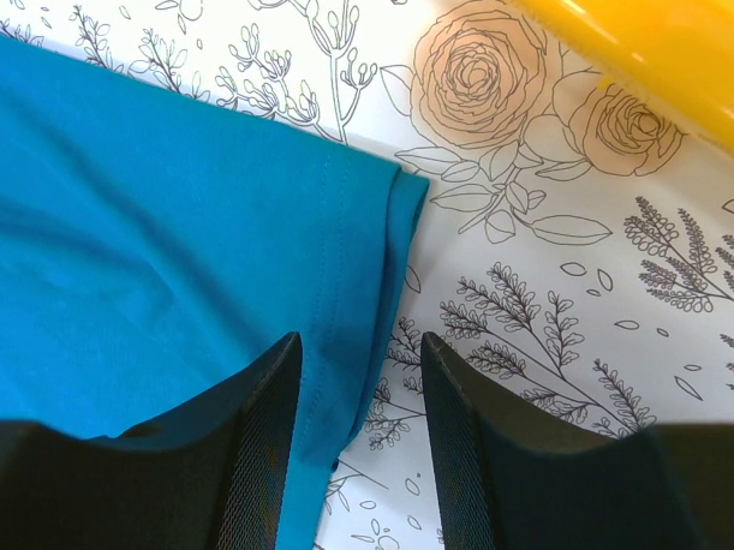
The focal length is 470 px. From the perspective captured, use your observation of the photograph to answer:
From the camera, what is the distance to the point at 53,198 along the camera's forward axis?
18.7cm

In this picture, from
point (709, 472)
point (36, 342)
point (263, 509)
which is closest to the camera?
point (709, 472)

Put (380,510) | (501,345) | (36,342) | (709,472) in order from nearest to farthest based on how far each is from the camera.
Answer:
(709,472) < (501,345) < (380,510) < (36,342)

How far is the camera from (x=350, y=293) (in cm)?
15.2

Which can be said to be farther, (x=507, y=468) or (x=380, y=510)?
(x=380, y=510)

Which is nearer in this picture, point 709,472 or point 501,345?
point 709,472

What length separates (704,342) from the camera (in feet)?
0.41

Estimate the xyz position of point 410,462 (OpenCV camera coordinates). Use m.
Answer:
(0.015, 0.066, 0.165)

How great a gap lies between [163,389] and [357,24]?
156mm

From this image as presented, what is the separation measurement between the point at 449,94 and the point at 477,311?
2.53 inches

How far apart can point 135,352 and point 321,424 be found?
0.09 m

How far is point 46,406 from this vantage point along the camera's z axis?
0.731 ft

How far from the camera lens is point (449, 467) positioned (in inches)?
3.85

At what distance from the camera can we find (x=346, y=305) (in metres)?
0.15

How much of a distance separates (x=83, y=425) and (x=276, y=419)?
6.41 inches

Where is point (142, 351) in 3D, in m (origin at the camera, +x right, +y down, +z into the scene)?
(-0.093, 0.032, 0.193)

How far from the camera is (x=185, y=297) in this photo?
0.566 feet

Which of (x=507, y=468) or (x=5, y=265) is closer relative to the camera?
(x=507, y=468)

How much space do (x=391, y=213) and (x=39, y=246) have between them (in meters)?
0.14

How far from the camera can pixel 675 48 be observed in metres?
0.07

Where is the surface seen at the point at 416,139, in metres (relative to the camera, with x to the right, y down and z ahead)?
(0.014, -0.040, 0.139)

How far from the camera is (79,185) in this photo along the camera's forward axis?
0.18 m

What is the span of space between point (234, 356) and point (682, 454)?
0.510 feet
